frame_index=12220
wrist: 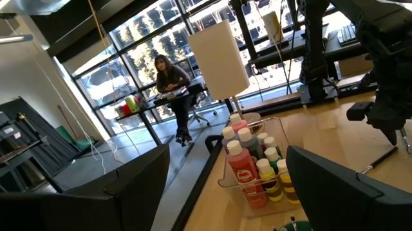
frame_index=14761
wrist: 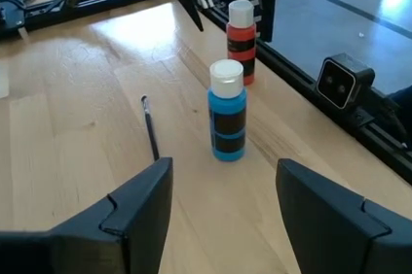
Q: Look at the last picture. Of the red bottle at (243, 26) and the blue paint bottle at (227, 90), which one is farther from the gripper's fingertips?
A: The red bottle.
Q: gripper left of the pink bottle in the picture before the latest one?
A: Yes.
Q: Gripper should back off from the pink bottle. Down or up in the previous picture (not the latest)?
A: Up.
